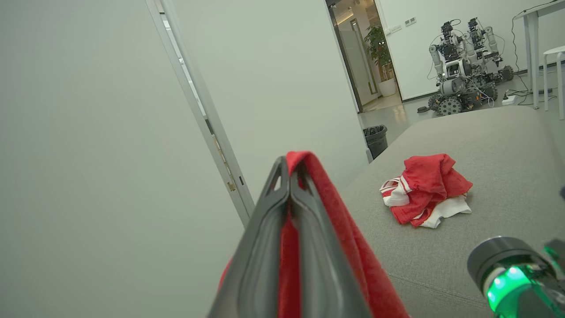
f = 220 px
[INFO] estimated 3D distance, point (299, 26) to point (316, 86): 32 cm.
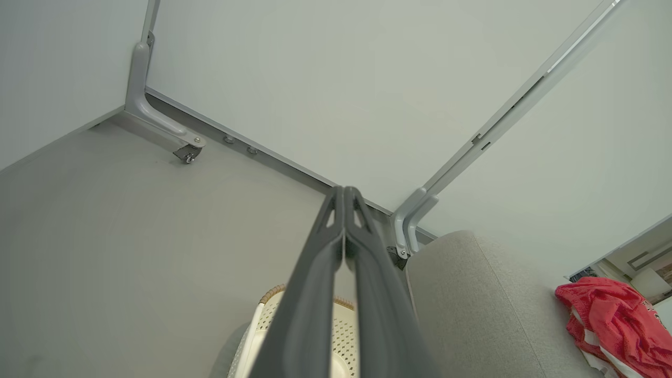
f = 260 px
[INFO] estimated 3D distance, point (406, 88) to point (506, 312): 60 cm.
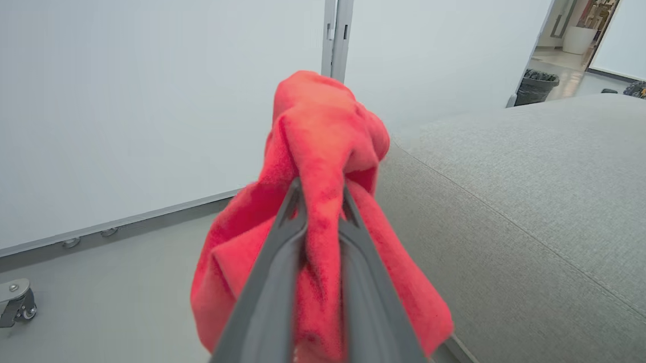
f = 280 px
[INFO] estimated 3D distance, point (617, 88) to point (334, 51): 336 cm.
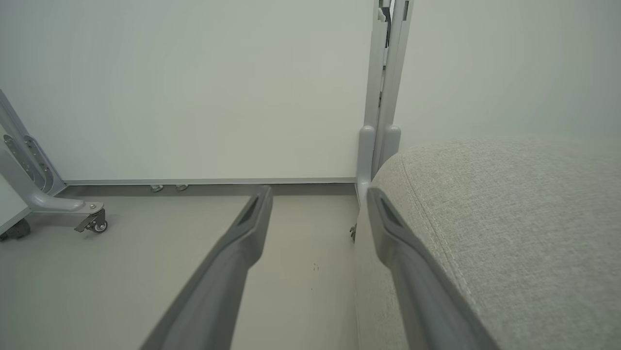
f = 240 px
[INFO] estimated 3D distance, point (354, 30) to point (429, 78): 20 cm.
